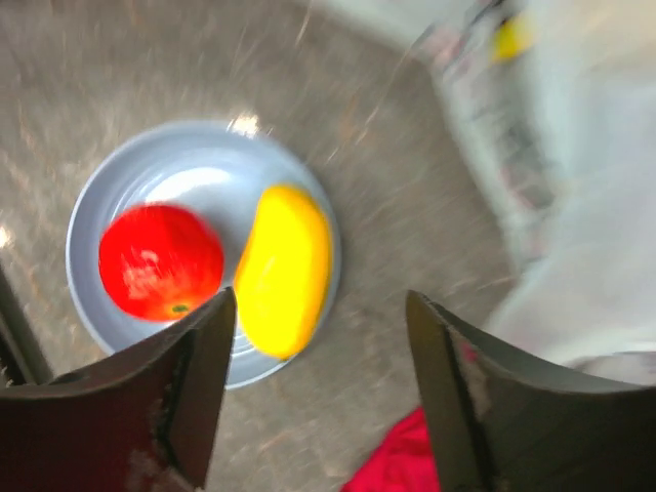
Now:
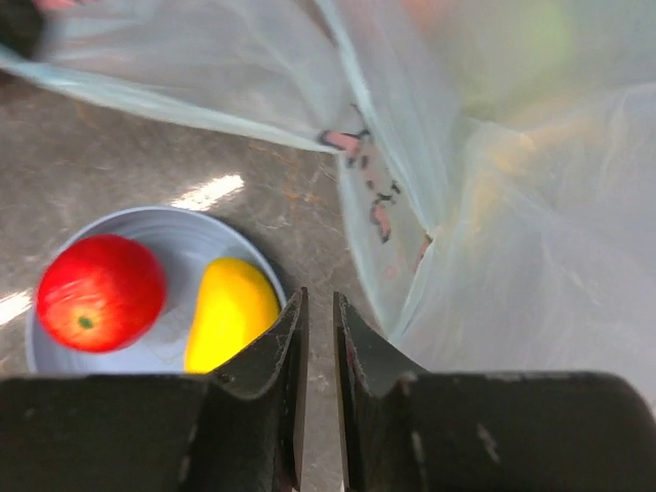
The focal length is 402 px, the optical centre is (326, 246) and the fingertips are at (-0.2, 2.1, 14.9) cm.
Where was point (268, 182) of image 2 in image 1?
[324, 116]
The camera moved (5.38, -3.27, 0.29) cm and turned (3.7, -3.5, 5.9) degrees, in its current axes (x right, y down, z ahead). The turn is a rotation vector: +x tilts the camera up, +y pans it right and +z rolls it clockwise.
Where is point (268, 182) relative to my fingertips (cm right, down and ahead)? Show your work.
Same point in image 1: (324, 116)
Lens distortion: small
Corrected for the turn = (324, 116) rotated by (-3.7, 3.5, -5.9) degrees = (337, 144)
Parallax in x = 337 - 268 = 69 px
Pixels from centre = 337 - 326 = 11 px
Depth = (focal length · move right - pixels from centre · move ahead) / parallax = (402 · 5.38 - 11 · 0.29) / 69 = (2162.76 - 3.19) / 69 = 2159.57 / 69 = 31.3 cm
Right of the camera = (x - centre x) · depth / focal length = (268 - 326) · 31.3 / 402 = -4.5 cm
Down from the camera = (y - centre y) · depth / focal length = (182 - 246) · 31.3 / 402 = -5.0 cm
Offset = (right, down, depth) - fingertips = (-4.5, -5.0, 31.3) - (-0.2, 2.1, 14.9) = (-4.3, -7.1, 16.4) cm
Between the fingers? no
